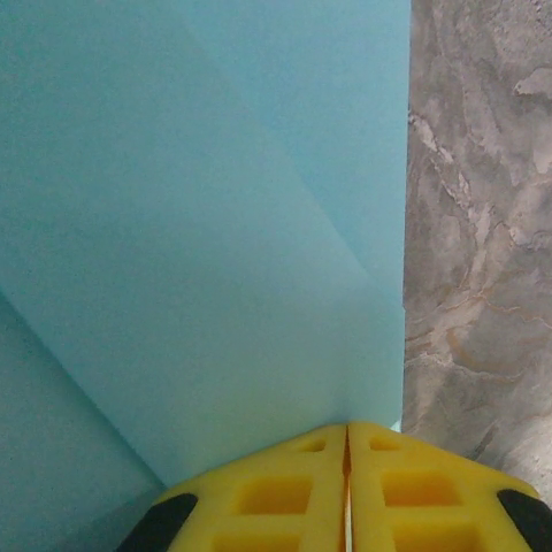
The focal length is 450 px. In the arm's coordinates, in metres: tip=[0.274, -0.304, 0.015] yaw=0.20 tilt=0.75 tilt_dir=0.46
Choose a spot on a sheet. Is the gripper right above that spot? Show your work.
Sheet: at (193, 230)
Spot straight below the gripper: (341, 445)
Error right in the image ≈ -0.028 m
Error up in the image ≈ 0.049 m
Image right, in the arm's axes = (cos(yaw), sin(yaw)) = (cos(0.20), sin(0.20)) = (0.980, 0.199)
Image up, in the arm's axes = (-sin(yaw), cos(yaw)) = (-0.199, 0.980)
Move = error right × image right + error up × image up = -0.028 × (0.980, 0.199) + 0.049 × (-0.199, 0.980) = (-0.037, 0.042) m
New position = tip + move = (0.274, -0.304) + (-0.037, 0.042) = (0.237, -0.262) m
Distance to move = √((-0.037)² + 0.042²) = 0.056 m
Lined up (within 0.02 m)? 0.056 ≥ 0.02, so no
